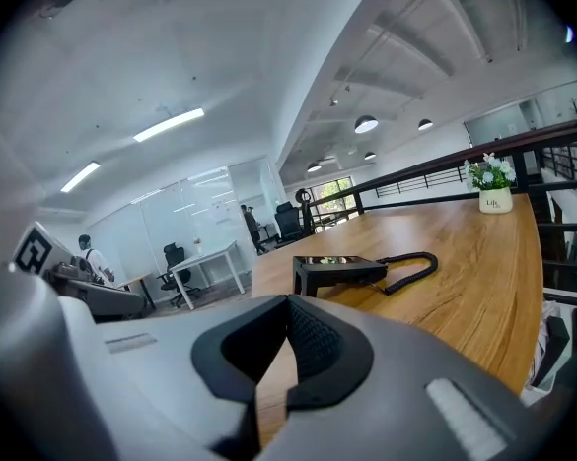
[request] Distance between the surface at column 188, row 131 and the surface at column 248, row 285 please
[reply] Just about 335 centimetres.
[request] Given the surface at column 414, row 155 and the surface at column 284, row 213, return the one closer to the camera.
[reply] Going with the surface at column 284, row 213.
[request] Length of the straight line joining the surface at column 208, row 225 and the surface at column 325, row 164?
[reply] Estimated: 478 centimetres.
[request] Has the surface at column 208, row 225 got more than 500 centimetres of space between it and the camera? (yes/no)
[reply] No
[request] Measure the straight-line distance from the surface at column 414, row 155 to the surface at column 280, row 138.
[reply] Roughly 497 centimetres in a straight line.
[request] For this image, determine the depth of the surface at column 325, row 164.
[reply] Somewhere near 548 centimetres.
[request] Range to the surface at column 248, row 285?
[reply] 245 centimetres or so.
